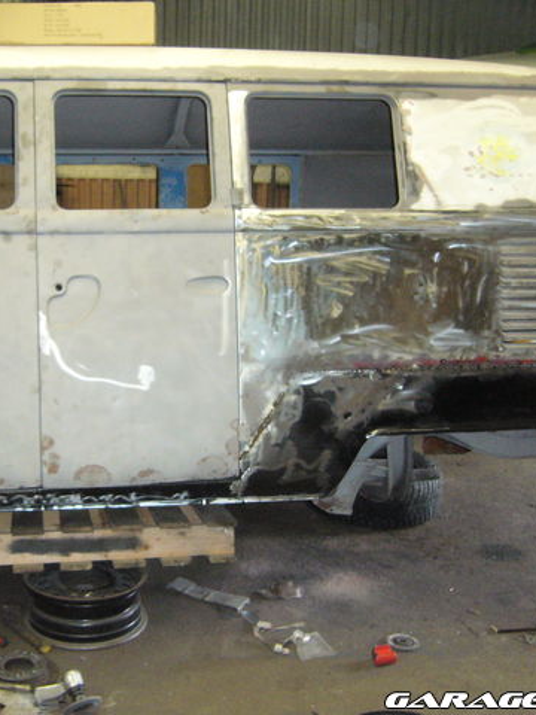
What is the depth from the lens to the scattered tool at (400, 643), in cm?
295.7
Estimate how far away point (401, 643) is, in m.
2.950
